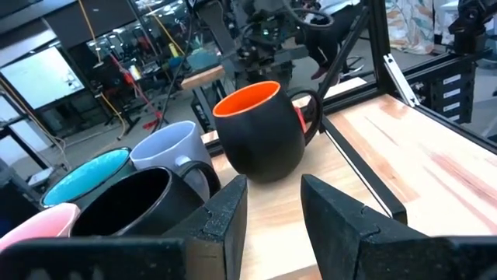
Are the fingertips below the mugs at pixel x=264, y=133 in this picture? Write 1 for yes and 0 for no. 1
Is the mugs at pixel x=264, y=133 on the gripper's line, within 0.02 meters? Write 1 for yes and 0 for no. 0
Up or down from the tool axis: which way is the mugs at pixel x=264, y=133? down
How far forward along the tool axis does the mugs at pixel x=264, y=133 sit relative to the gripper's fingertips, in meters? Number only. 0.181
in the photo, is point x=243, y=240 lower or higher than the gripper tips lower
